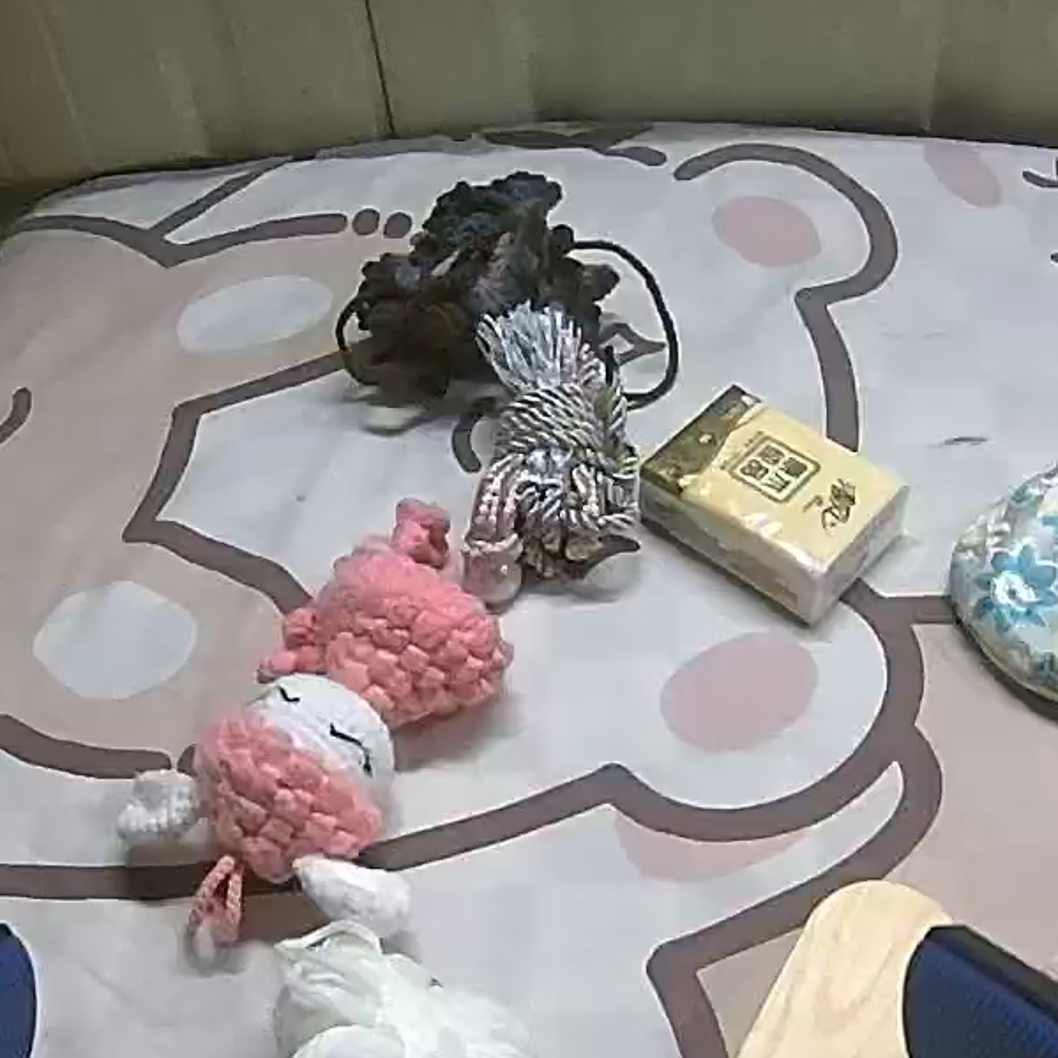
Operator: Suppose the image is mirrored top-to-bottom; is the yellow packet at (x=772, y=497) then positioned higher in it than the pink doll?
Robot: no
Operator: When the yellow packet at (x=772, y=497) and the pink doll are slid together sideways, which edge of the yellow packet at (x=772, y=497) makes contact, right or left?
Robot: left
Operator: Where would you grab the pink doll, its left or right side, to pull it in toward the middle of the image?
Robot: right
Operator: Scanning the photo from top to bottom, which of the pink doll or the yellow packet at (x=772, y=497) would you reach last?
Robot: the pink doll
